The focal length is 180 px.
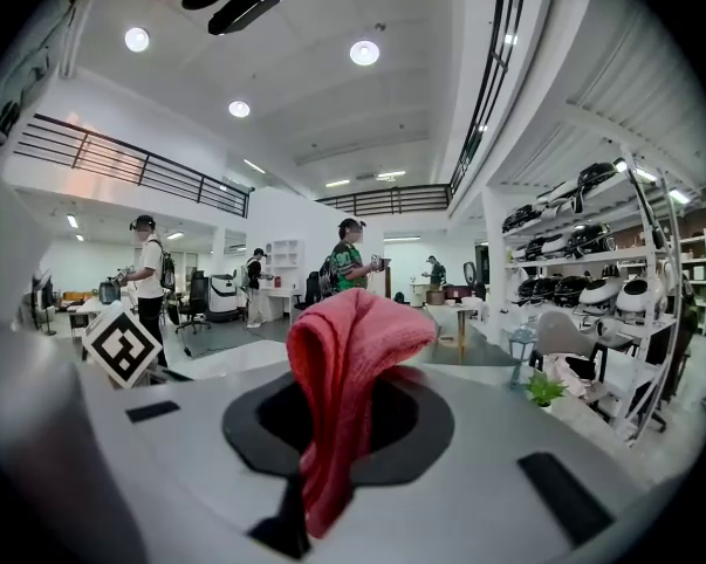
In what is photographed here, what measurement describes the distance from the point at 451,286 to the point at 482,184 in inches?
71.44

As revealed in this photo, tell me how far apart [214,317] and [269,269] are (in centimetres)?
173.4

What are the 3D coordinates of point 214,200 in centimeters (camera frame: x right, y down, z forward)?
(-370.8, -214.9, 366.3)

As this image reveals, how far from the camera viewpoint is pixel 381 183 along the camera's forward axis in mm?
7307

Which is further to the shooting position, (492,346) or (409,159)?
(409,159)

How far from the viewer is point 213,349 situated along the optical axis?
2.09 meters

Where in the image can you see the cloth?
(340,387)

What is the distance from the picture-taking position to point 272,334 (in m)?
2.98

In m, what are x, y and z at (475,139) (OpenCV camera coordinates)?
(2.344, -2.601, 2.325)

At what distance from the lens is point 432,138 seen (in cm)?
468.2

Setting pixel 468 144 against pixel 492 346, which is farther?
pixel 468 144

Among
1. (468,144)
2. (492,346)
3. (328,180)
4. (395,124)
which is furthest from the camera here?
(328,180)

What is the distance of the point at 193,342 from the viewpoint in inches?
85.14

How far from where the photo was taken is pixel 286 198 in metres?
4.01

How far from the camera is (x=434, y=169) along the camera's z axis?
19.255ft

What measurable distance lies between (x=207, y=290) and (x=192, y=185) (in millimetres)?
2734

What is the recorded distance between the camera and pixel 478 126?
2059mm

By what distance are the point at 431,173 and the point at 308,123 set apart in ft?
17.37
